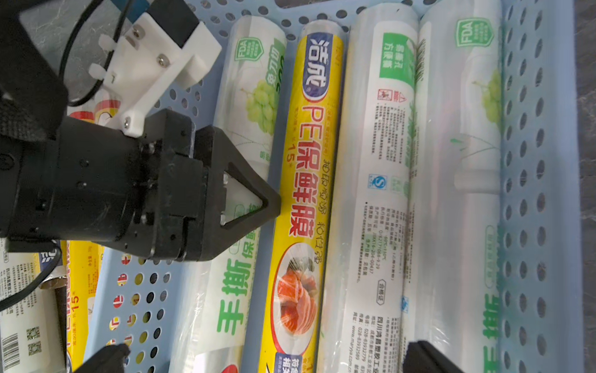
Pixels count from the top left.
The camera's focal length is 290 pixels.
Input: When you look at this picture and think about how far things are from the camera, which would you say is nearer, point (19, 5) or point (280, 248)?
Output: Point (19, 5)
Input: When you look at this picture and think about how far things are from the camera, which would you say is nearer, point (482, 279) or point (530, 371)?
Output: Point (530, 371)
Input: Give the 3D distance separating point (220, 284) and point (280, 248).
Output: 49 mm
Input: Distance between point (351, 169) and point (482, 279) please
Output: 92 mm
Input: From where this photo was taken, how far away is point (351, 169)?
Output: 198 mm
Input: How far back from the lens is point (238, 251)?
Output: 197 mm
